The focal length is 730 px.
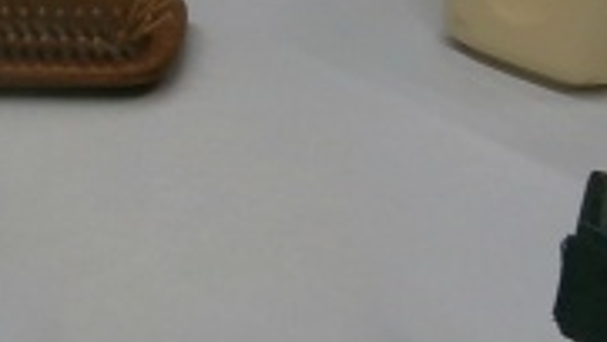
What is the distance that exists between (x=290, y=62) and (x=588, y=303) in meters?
0.240

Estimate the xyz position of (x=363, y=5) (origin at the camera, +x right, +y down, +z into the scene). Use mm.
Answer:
(29, -84, 377)

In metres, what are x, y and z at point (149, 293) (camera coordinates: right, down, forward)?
(-0.046, 0.036, 0.212)

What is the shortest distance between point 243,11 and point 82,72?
10.5 cm

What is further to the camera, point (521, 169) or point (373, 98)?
point (373, 98)

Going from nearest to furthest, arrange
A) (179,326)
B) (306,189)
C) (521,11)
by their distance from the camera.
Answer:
(179,326)
(306,189)
(521,11)

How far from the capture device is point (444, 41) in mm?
344

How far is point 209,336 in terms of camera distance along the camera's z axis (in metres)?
0.201

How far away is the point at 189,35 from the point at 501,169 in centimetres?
16.0

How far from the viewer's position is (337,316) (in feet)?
0.687

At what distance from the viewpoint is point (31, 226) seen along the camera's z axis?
0.233m

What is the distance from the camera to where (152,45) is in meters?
0.308

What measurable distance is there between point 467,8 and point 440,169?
8.8 centimetres

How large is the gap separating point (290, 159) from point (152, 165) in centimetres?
5.0

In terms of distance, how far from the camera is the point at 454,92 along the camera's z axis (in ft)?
1.016

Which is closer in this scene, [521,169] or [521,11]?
[521,169]

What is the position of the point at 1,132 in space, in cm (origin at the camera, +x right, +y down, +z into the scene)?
(-12.1, -1.5, 27.7)

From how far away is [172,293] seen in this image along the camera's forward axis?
0.213 m

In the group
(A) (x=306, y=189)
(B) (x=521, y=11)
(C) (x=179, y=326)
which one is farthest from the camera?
(B) (x=521, y=11)

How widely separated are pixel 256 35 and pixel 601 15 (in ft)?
0.474

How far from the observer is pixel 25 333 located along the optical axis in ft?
0.646

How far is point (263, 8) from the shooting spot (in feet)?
1.218
